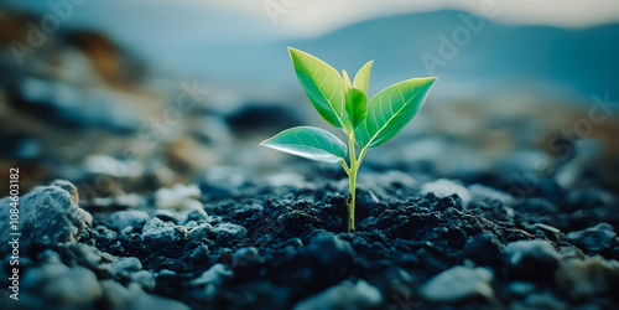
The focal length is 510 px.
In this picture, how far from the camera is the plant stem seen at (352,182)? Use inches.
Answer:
9.9 inches.
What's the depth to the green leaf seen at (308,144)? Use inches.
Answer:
9.7 inches from the camera.
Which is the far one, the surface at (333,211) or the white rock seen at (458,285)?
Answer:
The surface at (333,211).
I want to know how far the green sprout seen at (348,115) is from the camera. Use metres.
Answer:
I'd say 0.255 metres.
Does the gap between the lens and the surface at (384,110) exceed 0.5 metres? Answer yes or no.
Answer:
no
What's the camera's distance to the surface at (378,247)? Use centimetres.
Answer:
The camera is 24.1 centimetres from the surface at (378,247).
